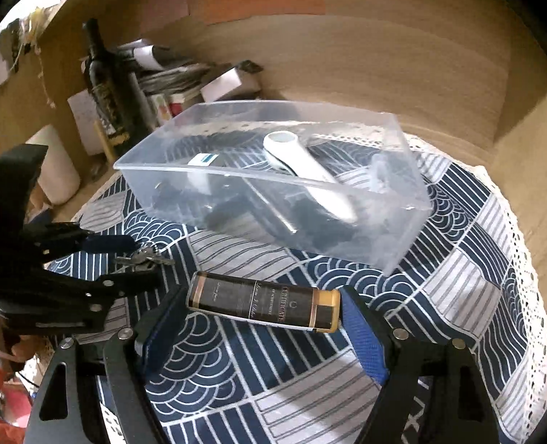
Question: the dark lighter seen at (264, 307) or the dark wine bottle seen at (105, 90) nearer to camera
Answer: the dark lighter

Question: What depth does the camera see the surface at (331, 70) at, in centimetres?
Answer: 28.5 centimetres

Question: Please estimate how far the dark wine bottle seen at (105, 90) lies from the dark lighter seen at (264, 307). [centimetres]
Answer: 36.6 centimetres

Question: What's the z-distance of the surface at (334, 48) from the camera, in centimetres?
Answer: 25.4 centimetres

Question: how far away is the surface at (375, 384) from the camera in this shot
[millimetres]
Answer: 103 millimetres

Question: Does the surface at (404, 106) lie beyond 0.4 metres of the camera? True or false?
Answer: false

